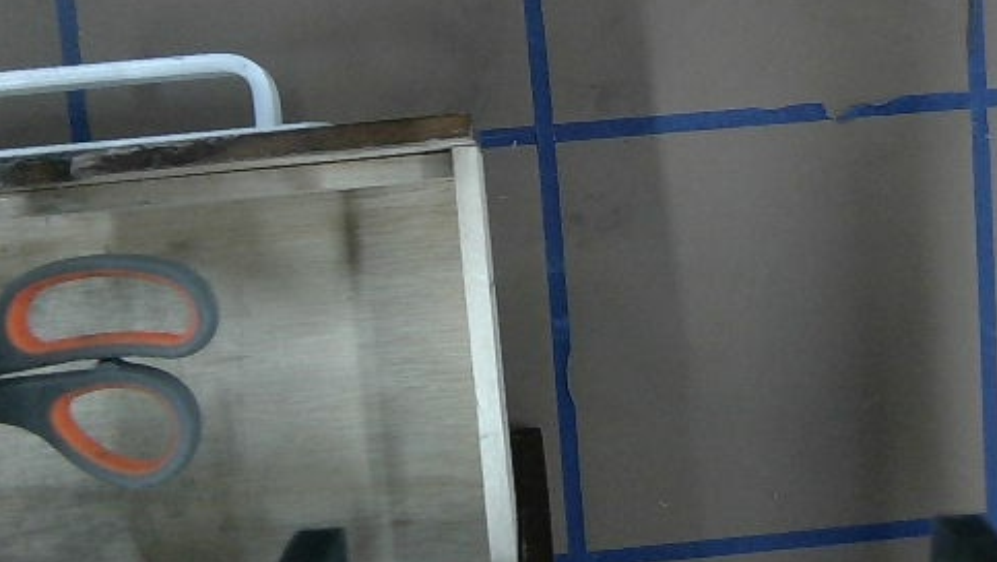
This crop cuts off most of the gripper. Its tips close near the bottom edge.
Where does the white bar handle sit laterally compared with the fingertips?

Left 5.8 inches

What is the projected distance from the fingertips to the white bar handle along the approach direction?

8.5 inches

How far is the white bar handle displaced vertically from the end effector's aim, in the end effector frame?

Up 3.3 inches

